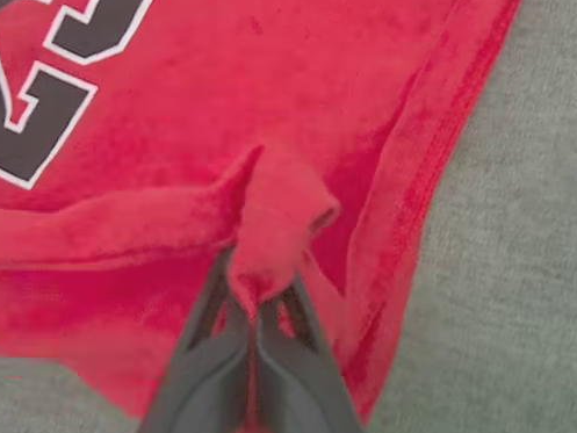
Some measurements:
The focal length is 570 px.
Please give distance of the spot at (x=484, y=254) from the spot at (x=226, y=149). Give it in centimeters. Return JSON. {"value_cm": 8}
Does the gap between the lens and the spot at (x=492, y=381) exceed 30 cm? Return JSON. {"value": false}
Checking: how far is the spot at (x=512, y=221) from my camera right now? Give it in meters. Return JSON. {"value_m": 0.16}
